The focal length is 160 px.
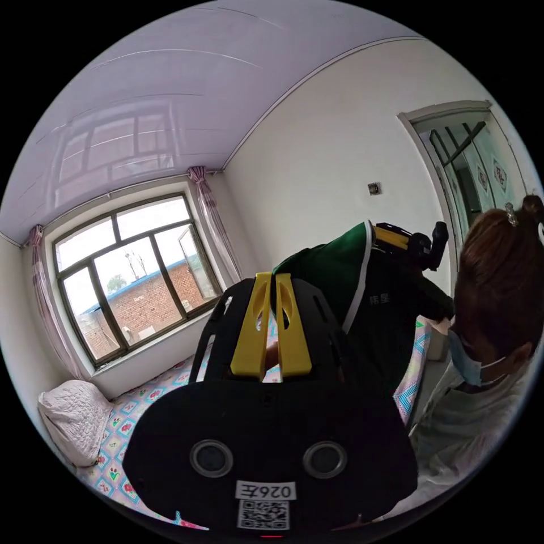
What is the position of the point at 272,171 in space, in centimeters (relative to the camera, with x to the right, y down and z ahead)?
(-1.3, -126.1, 169.0)

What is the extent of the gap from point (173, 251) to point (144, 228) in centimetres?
57.7

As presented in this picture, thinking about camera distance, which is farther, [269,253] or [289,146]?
[269,253]

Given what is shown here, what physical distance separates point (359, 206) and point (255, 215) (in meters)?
1.397

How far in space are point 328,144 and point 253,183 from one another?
1144 mm

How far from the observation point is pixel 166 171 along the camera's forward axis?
164.4cm

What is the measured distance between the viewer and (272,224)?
6.632 ft

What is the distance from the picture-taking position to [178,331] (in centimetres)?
177.8

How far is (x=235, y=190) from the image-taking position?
2252 mm

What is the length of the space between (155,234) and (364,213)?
2627mm

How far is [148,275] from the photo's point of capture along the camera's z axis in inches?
72.29

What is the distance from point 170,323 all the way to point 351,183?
2.739 meters

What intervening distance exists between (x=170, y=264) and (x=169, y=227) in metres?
0.565

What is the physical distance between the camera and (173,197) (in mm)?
2053

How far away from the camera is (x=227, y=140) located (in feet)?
5.357

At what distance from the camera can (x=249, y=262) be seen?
240.9 centimetres

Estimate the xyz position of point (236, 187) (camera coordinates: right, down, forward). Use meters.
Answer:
(-0.587, -1.378, 2.222)

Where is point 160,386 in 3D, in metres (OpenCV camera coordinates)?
(-1.283, 1.248, 1.283)

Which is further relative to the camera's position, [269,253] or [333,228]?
[269,253]

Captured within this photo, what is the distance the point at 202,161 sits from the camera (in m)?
1.835

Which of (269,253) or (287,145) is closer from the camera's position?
(287,145)
